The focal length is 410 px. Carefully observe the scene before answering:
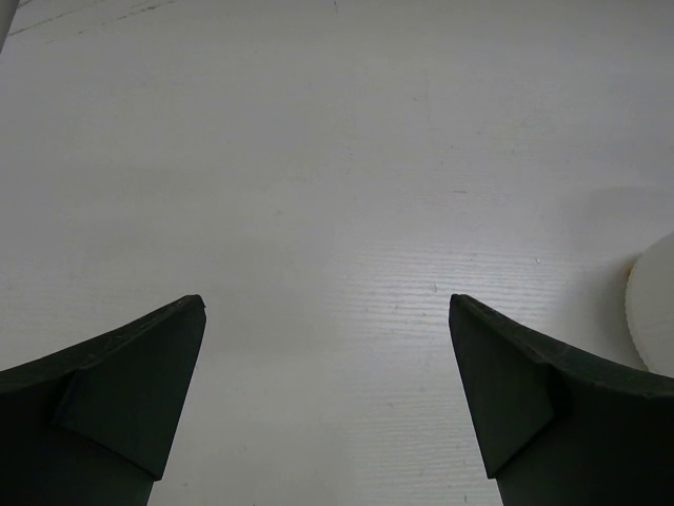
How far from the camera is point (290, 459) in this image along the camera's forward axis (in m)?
0.263

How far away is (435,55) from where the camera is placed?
0.396 metres

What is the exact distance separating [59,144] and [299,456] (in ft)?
0.996

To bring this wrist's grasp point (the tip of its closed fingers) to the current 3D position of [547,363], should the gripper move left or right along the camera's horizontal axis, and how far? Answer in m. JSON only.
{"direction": "right", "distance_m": 0.048}

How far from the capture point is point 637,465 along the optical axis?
59mm

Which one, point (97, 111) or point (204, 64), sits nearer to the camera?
point (97, 111)

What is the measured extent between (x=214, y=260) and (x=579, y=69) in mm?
395

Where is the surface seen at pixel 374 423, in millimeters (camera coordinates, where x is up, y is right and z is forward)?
(-109, 23, 274)

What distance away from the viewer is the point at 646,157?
1.222 feet

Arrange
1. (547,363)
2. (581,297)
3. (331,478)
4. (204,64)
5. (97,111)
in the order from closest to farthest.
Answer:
(547,363), (331,478), (581,297), (97,111), (204,64)

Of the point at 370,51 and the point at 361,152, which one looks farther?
the point at 370,51

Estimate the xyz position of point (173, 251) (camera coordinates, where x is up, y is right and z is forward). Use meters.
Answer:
(0.006, -0.124, 0.305)

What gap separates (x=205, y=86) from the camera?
14.18 inches

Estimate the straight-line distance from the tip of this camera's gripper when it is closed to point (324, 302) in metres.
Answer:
0.152

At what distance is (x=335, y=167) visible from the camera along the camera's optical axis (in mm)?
342

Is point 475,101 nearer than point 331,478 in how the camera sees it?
No

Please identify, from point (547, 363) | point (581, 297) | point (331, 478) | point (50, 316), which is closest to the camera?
point (547, 363)

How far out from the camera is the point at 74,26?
0.373 metres

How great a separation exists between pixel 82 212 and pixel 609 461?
34.9cm

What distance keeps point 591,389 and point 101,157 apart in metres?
0.364

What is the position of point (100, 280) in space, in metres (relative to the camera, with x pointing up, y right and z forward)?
(-0.016, -0.171, 0.293)

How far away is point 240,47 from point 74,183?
0.189m

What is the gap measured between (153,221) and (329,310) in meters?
0.150

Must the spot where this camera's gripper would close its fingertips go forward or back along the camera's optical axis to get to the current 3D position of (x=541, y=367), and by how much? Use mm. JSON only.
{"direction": "back", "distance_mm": 67}

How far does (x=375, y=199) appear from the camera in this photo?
0.334 metres

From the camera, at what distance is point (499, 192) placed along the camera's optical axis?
34.6 centimetres

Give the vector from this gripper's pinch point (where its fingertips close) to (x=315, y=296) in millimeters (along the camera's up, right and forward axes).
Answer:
(-11, -12, 152)
